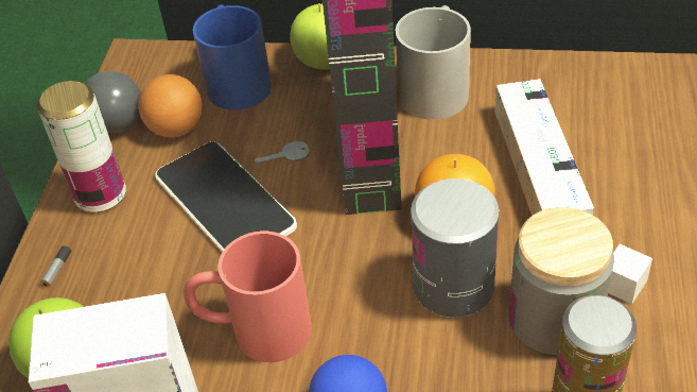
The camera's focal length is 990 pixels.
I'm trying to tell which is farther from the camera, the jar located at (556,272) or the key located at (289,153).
The key.
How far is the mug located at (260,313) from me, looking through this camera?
Around 32.1 inches.
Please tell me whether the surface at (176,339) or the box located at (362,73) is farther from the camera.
The box located at (362,73).
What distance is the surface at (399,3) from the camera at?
Around 53.0 inches.
